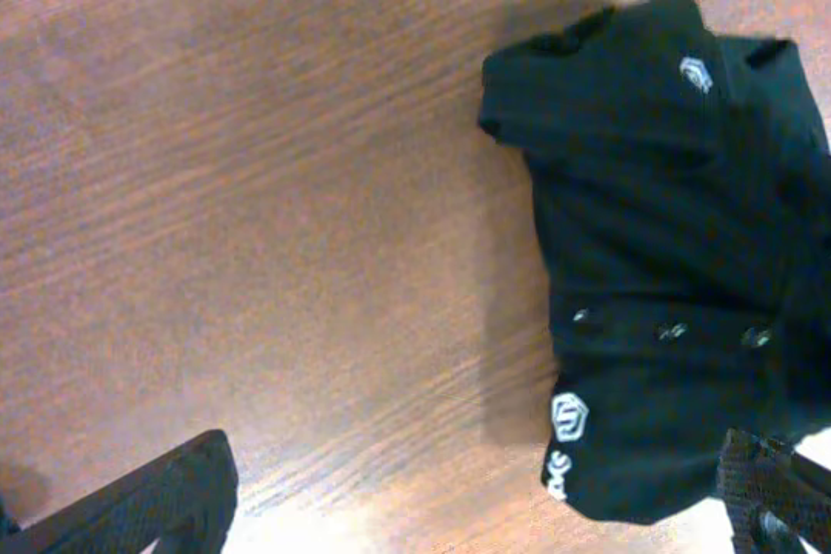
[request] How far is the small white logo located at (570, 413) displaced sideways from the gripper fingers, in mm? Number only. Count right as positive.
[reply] +45
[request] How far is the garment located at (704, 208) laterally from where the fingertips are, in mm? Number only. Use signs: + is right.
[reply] +107
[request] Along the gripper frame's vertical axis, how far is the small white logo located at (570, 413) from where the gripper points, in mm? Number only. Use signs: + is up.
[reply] -98
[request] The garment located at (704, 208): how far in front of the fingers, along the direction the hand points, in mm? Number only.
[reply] 159
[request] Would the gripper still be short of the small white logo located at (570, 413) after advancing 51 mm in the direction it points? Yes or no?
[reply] Yes
